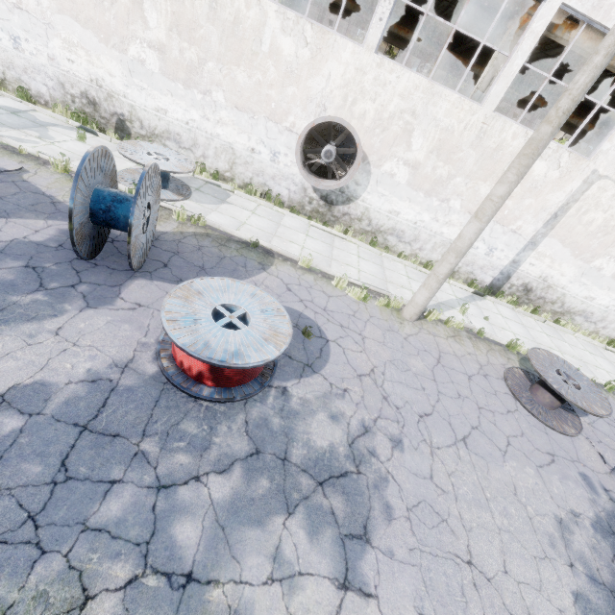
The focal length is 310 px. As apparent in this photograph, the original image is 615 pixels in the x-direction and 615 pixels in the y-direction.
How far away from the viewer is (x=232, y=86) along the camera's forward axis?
10.0 meters

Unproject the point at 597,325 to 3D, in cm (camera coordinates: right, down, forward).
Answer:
(1256, 77, 1334)

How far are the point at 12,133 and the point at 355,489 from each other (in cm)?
1259

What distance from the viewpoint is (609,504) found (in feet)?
20.1

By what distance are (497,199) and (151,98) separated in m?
11.3

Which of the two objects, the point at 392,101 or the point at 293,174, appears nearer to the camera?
the point at 392,101

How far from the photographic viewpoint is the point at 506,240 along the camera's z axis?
11758 mm

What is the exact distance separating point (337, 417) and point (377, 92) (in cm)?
981

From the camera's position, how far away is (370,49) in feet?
29.8

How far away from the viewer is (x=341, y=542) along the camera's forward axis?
390cm

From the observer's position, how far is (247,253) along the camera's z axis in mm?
8422

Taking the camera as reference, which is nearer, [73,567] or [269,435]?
[73,567]

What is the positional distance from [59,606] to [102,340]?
3.16 m

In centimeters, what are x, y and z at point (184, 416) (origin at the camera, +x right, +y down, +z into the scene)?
(-175, 156, 439)

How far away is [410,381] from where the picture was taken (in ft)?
22.3

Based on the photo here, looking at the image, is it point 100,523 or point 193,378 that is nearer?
point 100,523

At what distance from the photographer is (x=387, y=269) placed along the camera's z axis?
36.4ft

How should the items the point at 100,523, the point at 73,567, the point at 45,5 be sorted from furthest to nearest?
the point at 45,5
the point at 100,523
the point at 73,567

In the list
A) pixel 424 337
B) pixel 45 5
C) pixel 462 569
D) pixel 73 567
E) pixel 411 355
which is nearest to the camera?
pixel 73 567

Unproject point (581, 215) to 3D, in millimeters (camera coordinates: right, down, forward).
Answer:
(9765, -3266, 10945)

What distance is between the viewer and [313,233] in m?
11.1

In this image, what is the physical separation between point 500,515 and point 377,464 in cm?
223

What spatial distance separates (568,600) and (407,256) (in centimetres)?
996
